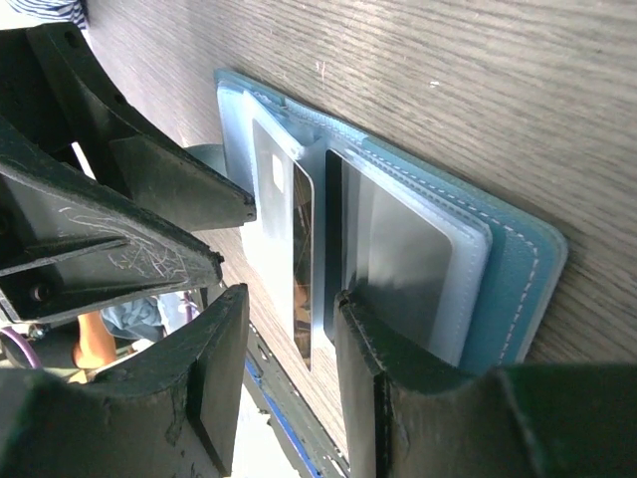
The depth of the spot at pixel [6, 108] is 162 mm.
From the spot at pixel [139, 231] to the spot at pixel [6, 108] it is 78 mm.
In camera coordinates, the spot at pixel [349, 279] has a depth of 142 mm.
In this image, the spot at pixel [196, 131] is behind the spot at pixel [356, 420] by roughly 170 mm.
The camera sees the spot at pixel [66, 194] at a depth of 139 mm.
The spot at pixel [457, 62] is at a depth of 88 mm.
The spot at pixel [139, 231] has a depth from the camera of 149 mm.
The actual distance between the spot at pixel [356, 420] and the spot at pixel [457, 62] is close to 75 mm.
